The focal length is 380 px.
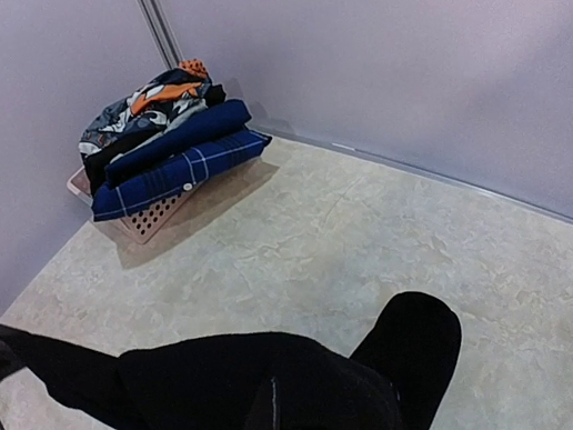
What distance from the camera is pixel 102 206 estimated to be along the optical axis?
0.468 meters

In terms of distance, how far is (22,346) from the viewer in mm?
154

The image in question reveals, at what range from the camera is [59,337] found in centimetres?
50.7

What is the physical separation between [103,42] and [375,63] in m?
0.512

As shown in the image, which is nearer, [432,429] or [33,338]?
[33,338]

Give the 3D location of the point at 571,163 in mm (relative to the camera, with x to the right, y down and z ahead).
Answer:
(376, -63, 399)

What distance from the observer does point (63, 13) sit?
53.2cm

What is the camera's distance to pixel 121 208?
0.481m

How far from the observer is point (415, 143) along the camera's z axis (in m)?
0.554

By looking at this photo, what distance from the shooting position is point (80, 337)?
1.641ft

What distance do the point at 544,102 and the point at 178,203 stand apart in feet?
1.875

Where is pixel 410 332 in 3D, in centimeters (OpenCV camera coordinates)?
(13.1, 12.5, 37.5)

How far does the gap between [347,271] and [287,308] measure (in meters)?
0.091

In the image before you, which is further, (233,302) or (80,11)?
(80,11)

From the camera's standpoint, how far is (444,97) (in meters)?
0.463

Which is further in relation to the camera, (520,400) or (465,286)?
(465,286)

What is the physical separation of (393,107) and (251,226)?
0.915 feet

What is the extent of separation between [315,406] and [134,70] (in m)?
0.781

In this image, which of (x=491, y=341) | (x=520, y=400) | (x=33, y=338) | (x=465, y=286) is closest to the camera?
(x=33, y=338)

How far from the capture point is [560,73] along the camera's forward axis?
33.4cm

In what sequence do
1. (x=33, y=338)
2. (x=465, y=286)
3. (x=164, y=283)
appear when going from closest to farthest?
(x=33, y=338), (x=465, y=286), (x=164, y=283)

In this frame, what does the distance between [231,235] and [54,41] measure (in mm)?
475

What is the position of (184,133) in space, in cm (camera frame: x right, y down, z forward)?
(-15.0, -11.9, 53.6)
